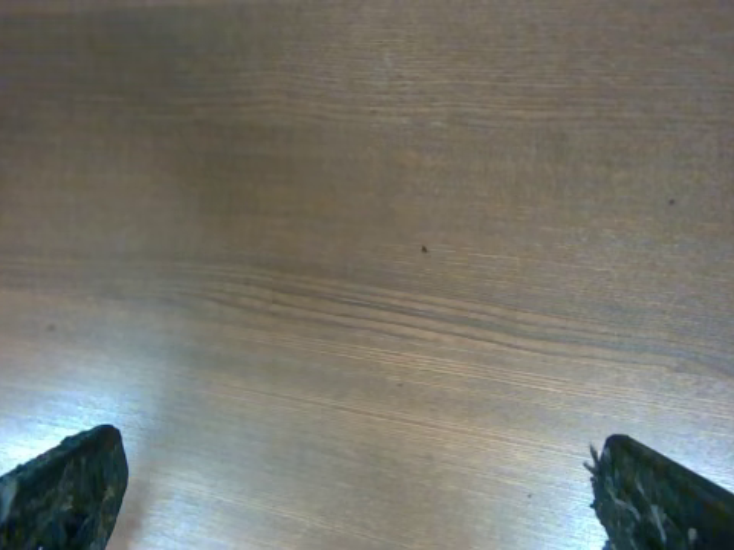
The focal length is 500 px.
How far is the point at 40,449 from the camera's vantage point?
491mm

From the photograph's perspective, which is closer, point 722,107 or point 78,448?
point 78,448

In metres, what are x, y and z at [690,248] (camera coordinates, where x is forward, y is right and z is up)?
(0.351, 0.230, 0.019)

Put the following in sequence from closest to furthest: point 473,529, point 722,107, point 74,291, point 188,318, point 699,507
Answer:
point 699,507 < point 722,107 < point 473,529 < point 188,318 < point 74,291

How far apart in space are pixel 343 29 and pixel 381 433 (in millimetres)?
336

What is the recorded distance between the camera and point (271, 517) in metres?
0.431

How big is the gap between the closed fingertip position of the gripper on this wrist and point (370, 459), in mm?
335

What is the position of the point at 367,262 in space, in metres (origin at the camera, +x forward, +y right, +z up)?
(0.408, 0.001, 0.011)

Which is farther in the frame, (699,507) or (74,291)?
(74,291)

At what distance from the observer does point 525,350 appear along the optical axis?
1.242 feet

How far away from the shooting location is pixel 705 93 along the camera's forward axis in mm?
348

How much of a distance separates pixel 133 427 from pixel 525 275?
0.379m

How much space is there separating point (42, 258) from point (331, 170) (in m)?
0.310

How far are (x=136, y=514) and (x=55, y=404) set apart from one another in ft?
0.444

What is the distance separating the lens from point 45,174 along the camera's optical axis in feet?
1.599

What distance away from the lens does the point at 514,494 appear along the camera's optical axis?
381 millimetres

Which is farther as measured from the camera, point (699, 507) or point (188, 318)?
point (188, 318)

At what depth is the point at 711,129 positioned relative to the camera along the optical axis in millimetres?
347

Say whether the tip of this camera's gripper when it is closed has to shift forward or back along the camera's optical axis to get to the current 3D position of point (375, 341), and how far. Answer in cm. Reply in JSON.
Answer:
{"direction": "forward", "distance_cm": 31.2}

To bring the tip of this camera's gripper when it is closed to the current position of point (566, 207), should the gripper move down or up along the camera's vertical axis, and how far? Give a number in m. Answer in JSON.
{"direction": "up", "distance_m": 0.086}

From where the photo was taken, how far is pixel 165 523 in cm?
45.7

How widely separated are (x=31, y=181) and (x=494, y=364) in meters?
0.477

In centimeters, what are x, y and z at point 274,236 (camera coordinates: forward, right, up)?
(42.8, -8.0, 3.4)

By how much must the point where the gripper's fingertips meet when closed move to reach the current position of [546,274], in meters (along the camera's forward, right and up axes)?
(0.279, 0.136, 0.035)

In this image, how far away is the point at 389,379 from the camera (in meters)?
0.404

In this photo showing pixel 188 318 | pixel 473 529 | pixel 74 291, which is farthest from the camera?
pixel 74 291

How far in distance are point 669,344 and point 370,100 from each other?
0.962 ft
